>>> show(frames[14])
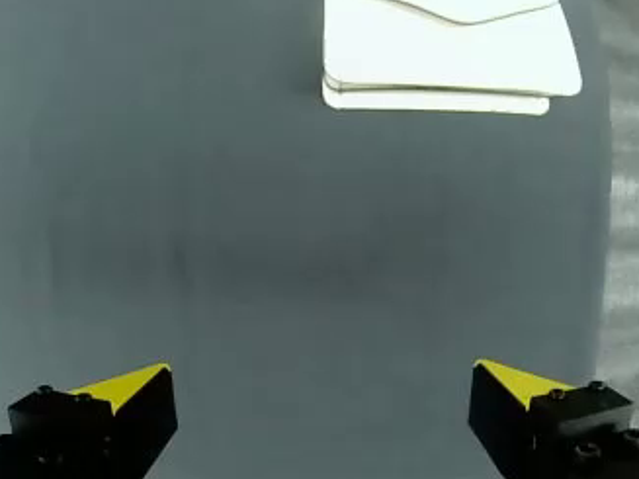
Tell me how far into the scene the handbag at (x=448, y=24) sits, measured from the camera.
about 10.0 in

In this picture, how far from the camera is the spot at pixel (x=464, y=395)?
about 12.9 in

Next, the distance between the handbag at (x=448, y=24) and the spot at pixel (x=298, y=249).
about 8.0 in

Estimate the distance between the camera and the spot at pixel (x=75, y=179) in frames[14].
about 12.6 in

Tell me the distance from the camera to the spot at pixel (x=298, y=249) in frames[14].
about 12.7 in

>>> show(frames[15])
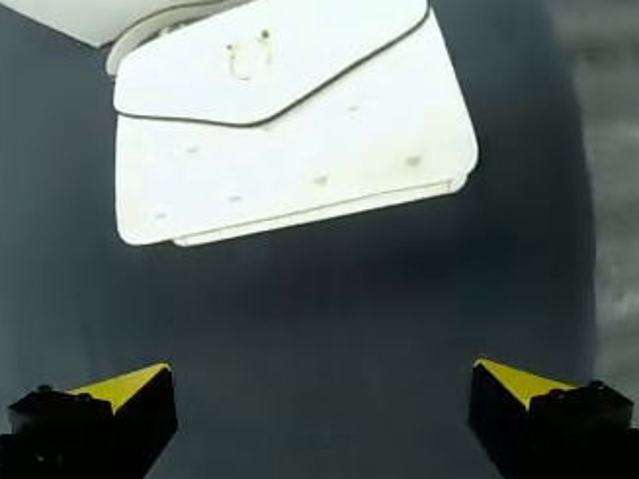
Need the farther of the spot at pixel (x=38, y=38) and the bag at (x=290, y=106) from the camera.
the spot at pixel (x=38, y=38)

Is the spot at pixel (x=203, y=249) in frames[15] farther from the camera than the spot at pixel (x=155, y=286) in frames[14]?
no

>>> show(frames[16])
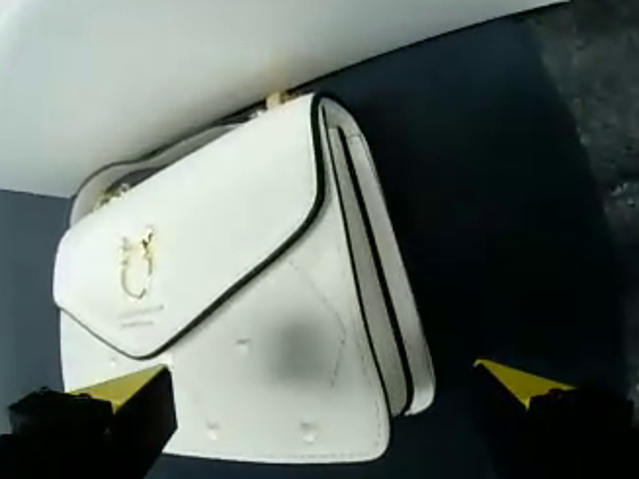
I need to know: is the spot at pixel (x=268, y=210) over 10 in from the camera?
no

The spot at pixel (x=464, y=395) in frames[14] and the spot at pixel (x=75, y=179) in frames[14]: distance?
about 15.4 in

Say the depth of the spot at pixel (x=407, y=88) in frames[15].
about 7.2 in

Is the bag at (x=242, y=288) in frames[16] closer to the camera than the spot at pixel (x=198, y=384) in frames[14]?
yes

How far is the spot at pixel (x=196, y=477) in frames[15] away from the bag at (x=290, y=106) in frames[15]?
about 11.5 in

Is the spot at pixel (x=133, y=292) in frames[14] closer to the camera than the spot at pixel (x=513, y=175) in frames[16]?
no

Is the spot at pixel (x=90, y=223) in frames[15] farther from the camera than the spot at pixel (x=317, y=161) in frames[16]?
yes

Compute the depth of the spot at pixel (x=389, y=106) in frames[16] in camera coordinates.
about 7.2 in

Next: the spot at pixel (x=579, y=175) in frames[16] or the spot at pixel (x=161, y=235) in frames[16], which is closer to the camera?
the spot at pixel (x=579, y=175) in frames[16]

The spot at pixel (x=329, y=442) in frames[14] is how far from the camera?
about 13.0 in

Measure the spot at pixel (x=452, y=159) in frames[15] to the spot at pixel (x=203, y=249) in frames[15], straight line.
about 6.9 in

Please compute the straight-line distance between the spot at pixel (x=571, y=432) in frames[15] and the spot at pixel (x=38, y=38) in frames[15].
about 19.4 in

